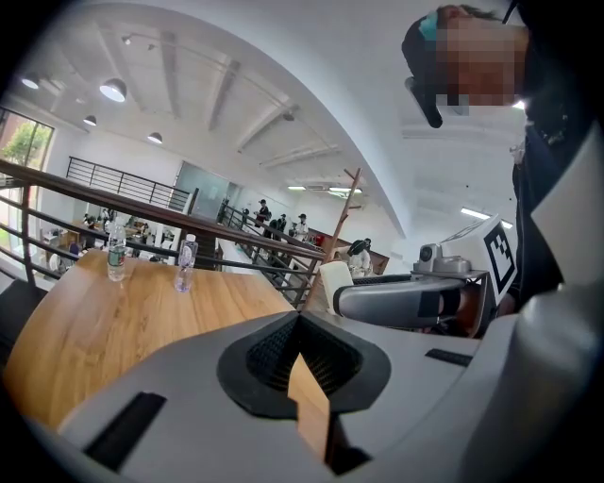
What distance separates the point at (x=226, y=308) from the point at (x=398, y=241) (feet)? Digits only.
14.3
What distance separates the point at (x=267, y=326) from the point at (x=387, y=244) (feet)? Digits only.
14.7
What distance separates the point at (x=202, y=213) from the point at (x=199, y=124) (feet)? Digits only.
10.7
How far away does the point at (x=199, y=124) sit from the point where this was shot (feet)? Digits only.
11.1
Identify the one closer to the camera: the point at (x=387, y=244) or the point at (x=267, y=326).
point at (x=267, y=326)
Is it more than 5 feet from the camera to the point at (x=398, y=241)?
yes
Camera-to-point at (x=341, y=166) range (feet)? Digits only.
11.8
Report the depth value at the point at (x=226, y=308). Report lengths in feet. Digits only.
1.6
